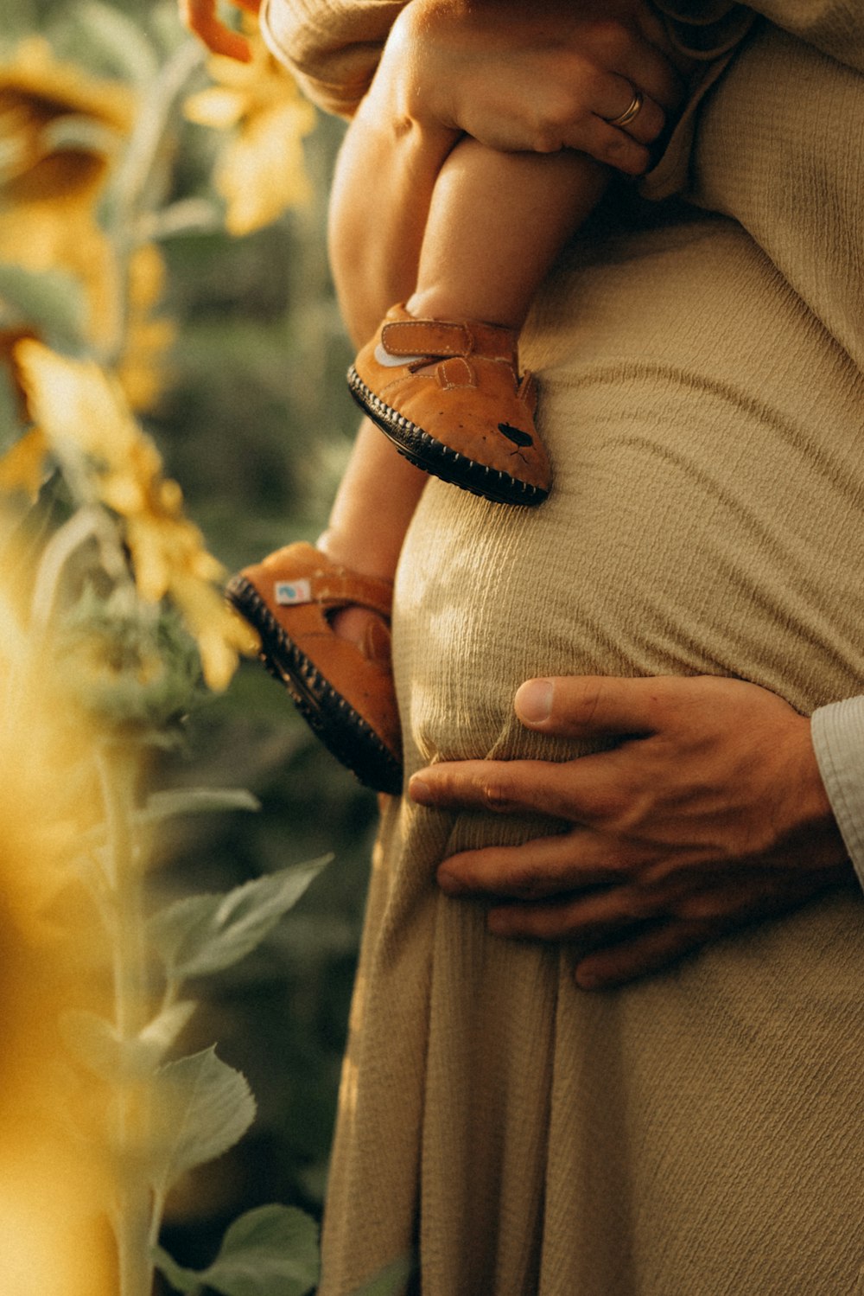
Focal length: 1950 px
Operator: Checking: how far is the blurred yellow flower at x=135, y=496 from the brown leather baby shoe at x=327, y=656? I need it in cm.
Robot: 14.3
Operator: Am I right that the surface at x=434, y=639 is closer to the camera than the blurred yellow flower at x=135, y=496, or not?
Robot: yes
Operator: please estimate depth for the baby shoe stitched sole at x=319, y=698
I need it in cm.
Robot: 81.3
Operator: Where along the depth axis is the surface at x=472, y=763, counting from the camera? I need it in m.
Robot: 0.745
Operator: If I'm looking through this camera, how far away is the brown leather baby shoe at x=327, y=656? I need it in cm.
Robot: 82.0
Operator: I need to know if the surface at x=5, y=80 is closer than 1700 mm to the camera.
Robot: yes
